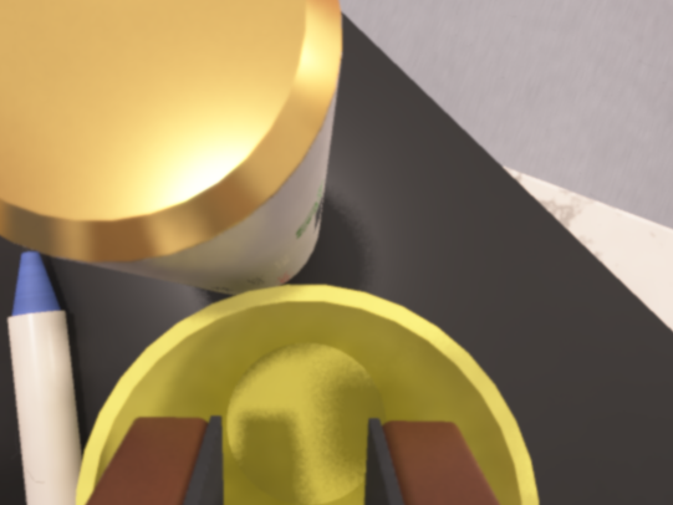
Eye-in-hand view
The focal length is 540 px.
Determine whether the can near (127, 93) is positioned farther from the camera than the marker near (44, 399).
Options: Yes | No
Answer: No
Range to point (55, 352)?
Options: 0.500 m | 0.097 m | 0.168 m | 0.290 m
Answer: 0.168 m
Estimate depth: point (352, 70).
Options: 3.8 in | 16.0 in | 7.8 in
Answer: 7.8 in
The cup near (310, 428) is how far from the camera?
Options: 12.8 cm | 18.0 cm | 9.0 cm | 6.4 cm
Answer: 18.0 cm
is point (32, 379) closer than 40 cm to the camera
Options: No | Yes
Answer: Yes
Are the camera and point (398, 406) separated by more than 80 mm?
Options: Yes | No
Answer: Yes
